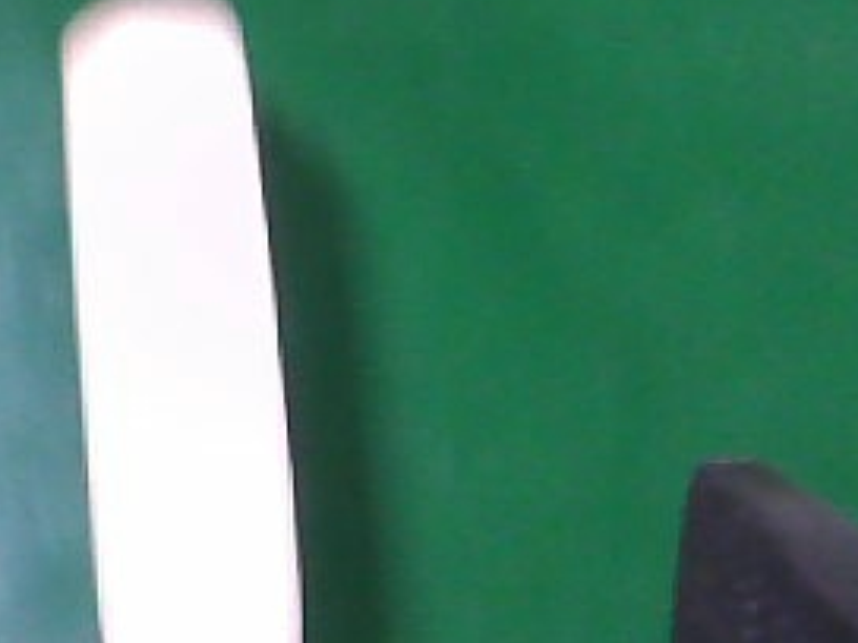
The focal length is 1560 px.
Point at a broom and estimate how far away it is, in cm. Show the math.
Pixel: (184, 439)
Edge pixels: (88, 507), (292, 491)
Span in pixels = sqrt((292 - 88)^2 + (507 - 491)^2) = 205 px
Actual span ≈ 3.8 cm
Distance = focal length * actual span / span in pixels = 1560 * 3.8 / 205 = 28.9 cm
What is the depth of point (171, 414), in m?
0.291
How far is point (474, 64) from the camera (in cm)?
37.0
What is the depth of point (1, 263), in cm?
36.2
